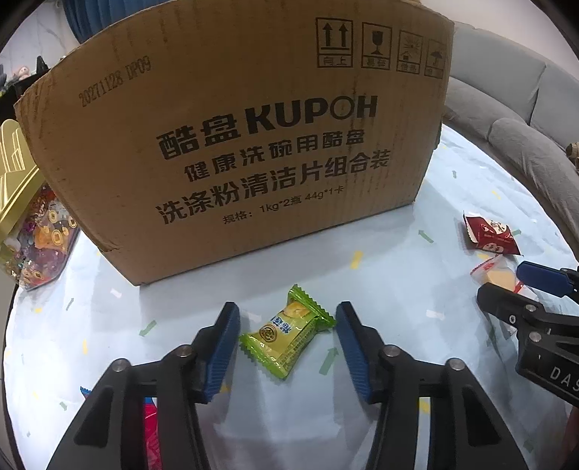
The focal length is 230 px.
Query: How far away does the spot at <250, 199> sit from the point where this was shot, in centimetres?
Result: Maybe 11.9cm.
Query: Determine the distance from the spot at <201, 155> to the spot at <144, 176>. Report lengths in centimetres.
Result: Approximately 2.8cm.
Query: Between the spot at <240, 62> and the spot at <250, 199>, how far is it, in centimetres?
Result: Around 6.9cm.
Query: The spot at <201, 155>: more than 20cm from the lens or not? Return a boolean.
Result: false
Query: In this image, which is closer: the spot at <240, 62> or the spot at <271, 398>?
Result: The spot at <240, 62> is the nearer one.
Query: In three-dimensional space, how far apart are the spot at <431, 114> and the spot at <378, 129>, in centimetres?
Result: Roughly 4.2cm in a straight line.
Query: what depth is the spot at <431, 114> at
Report lengths in centimetres.
Result: Approximately 10.8cm.
